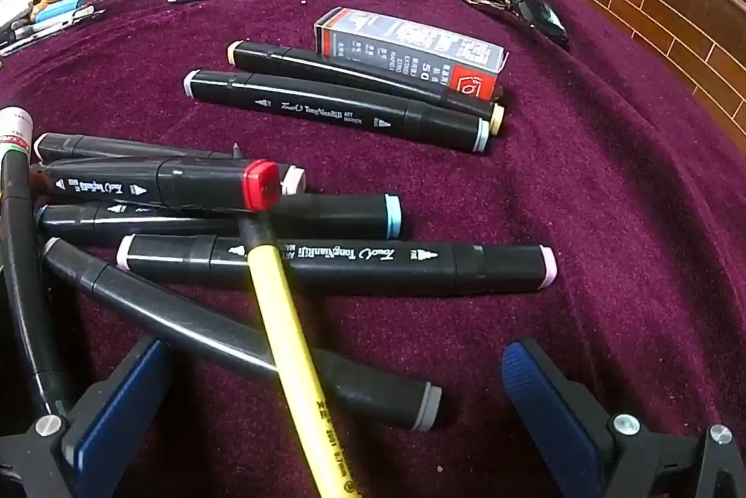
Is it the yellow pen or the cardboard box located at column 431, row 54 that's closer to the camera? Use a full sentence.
Measured from the camera, the closer of the yellow pen and the cardboard box located at column 431, row 54 is the yellow pen.
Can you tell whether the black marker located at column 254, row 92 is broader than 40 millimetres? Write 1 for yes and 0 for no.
0
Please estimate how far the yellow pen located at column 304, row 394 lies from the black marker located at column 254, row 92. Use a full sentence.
Taking depth into account, the yellow pen located at column 304, row 394 and the black marker located at column 254, row 92 are 135 millimetres apart.
